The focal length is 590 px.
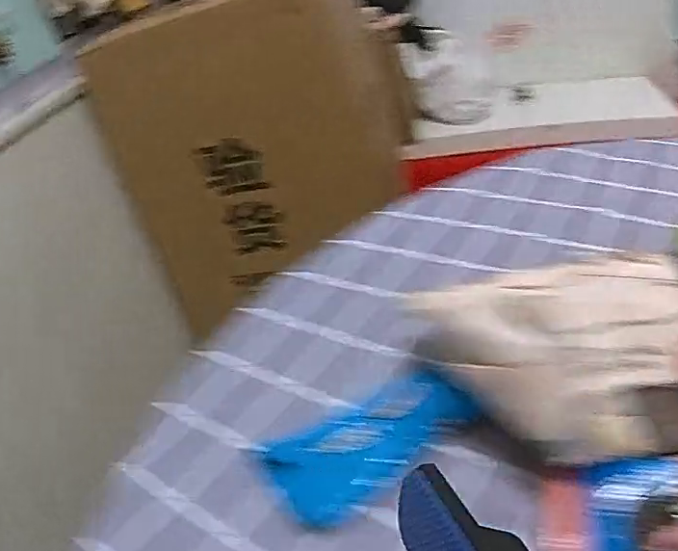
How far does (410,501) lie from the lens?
0.113 metres

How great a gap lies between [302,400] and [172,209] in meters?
0.861

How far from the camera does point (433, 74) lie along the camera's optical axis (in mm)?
1295

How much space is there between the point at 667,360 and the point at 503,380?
0.079 metres

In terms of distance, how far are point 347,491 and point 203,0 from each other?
89.9cm

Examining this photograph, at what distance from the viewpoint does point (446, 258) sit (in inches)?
13.17

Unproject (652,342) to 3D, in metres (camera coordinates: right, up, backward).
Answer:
(0.131, -0.024, -0.219)

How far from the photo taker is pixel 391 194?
106.6 centimetres

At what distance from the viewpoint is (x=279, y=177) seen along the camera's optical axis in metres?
0.977

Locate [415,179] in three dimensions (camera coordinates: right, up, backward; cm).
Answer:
(17.7, 21.4, -132.6)

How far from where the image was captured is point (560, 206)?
13.93 inches

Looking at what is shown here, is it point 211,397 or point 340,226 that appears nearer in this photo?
point 211,397

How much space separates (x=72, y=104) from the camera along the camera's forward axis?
941mm

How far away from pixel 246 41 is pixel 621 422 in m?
0.801

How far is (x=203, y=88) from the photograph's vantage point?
90.1 centimetres

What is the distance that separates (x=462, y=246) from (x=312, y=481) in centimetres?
17.6

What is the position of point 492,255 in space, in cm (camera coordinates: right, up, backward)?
(8.7, 1.2, -32.7)

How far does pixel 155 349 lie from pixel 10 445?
41.4 cm

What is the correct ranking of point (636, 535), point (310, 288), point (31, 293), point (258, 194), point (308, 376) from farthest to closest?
point (258, 194), point (31, 293), point (310, 288), point (308, 376), point (636, 535)

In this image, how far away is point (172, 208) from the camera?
105.5 cm

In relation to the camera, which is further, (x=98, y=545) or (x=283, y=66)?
(x=283, y=66)

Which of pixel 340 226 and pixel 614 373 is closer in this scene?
pixel 614 373

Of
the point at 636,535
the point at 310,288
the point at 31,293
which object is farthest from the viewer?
the point at 31,293
